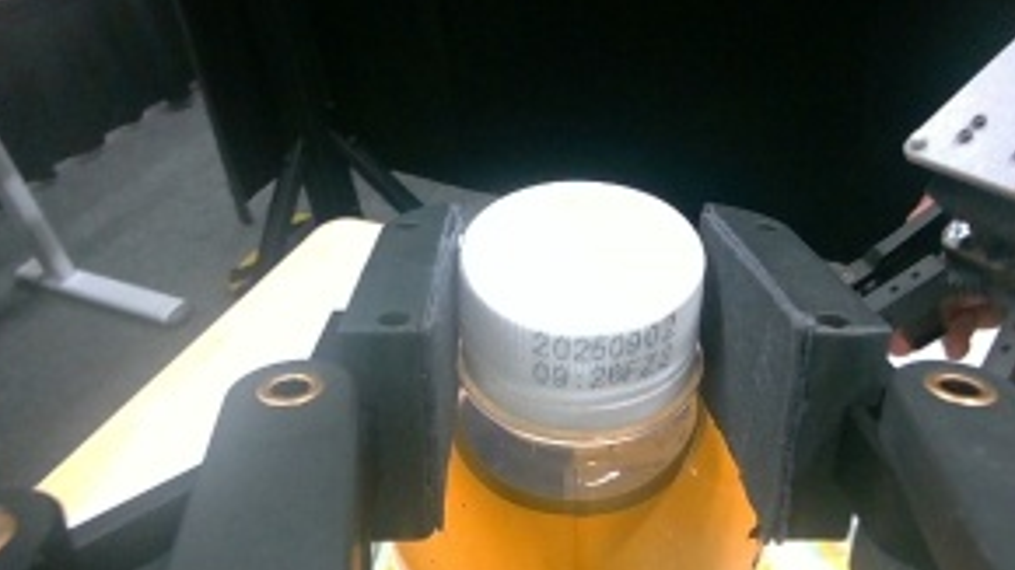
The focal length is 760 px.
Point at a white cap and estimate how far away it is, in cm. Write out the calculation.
Pixel: (582, 253)
Edge pixels: (460, 305), (698, 305)
Size in pixels = 698 - 460 = 238 px
True size ≈ 3.1 cm
Distance = focal length * true size / size in pixels = 760 * 3.1 / 238 = 9.9 cm
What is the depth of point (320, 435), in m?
0.068
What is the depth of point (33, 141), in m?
2.101
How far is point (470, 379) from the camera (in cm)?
10.4
